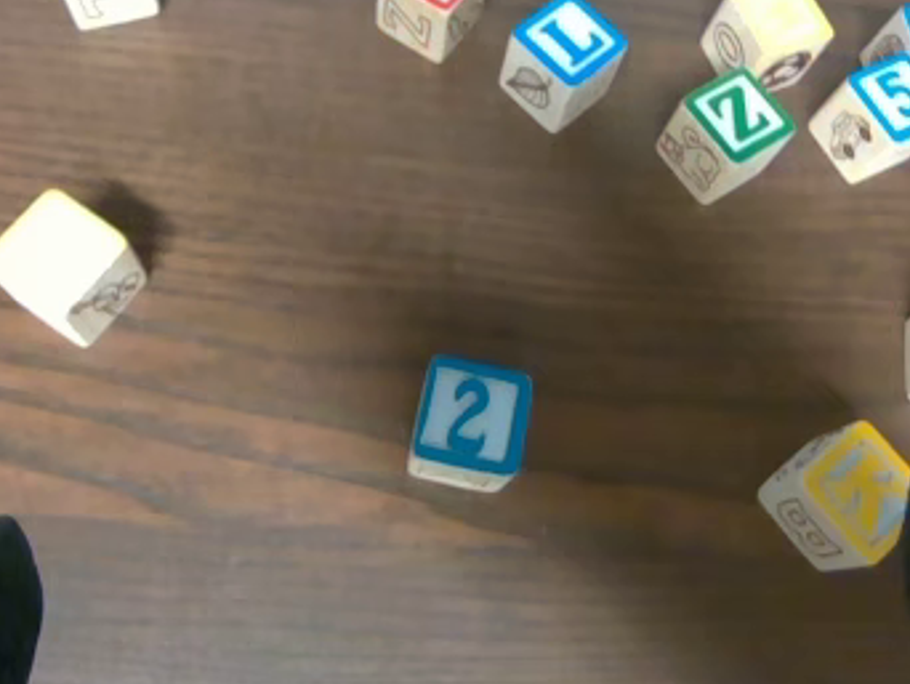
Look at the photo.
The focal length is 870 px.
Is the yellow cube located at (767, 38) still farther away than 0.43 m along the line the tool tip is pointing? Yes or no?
no
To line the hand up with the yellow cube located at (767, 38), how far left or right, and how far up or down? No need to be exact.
Translate 0.11 m right and 0.02 m up.
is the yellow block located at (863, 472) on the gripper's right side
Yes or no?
yes
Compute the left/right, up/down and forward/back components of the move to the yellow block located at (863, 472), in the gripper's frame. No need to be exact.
Go 0.12 m right, 0.08 m down and 0.13 m forward.
